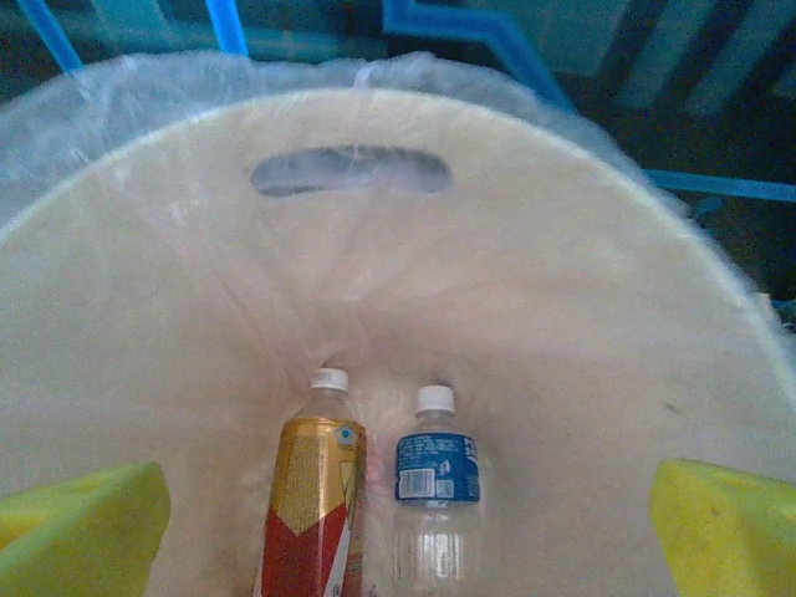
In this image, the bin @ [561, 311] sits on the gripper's right.
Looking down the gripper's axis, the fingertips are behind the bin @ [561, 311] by 13.3 cm.
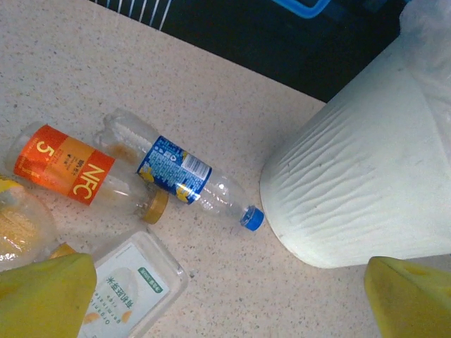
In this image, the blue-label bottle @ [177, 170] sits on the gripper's left.
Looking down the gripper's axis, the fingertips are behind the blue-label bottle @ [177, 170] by 21.8 cm.
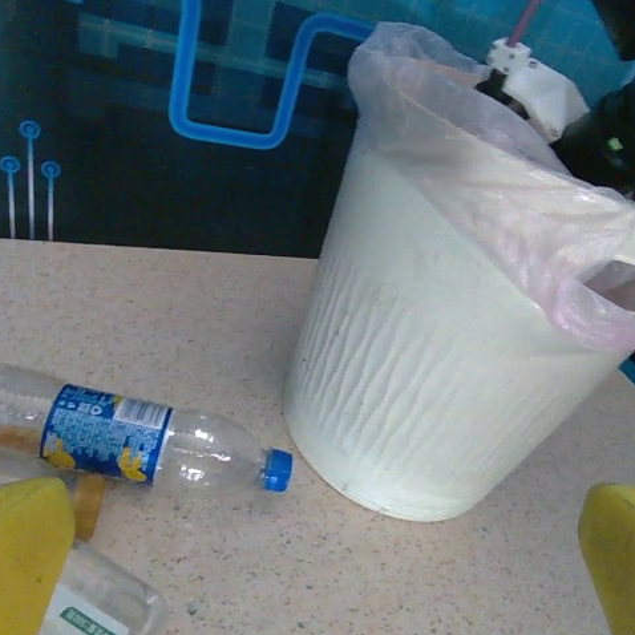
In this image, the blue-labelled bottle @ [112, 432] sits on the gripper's left.
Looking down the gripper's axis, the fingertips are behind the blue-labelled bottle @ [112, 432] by 20.3 cm.
